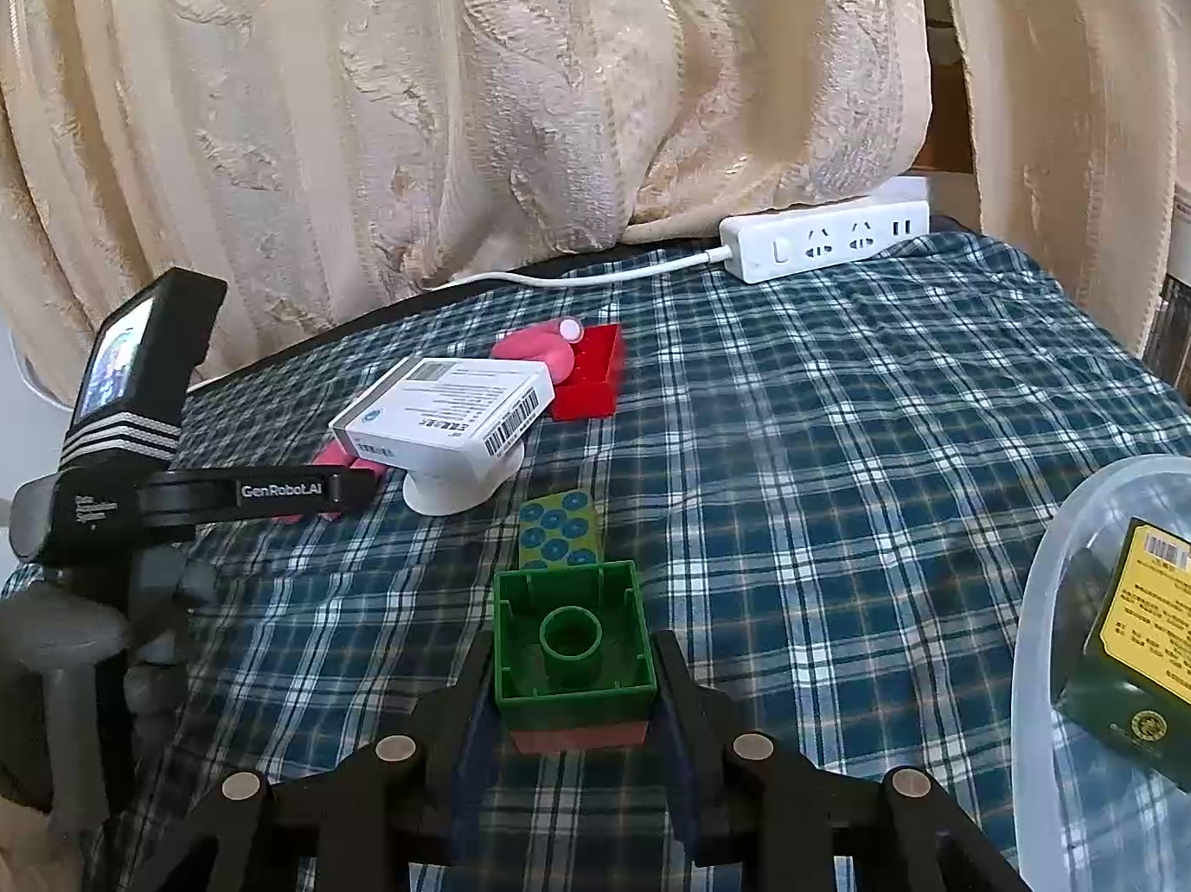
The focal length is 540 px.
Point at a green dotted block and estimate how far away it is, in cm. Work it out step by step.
Pixel: (561, 530)
Edges: (517, 535), (600, 526)
Size in the image = √((600 − 517)² + (535 − 526)²) = 83 px
Actual size ≈ 3.1 cm
Depth = focal length × actual size ÷ size in the image = 540 × 3.1 ÷ 83 = 20.2 cm
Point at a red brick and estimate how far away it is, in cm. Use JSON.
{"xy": [576, 736], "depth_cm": 11.2}
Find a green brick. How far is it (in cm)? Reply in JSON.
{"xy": [571, 642], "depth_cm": 11.0}
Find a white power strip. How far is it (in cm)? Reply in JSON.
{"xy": [822, 242], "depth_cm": 32.3}
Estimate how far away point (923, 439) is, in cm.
19.4
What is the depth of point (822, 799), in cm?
6.4
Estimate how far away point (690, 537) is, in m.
0.194
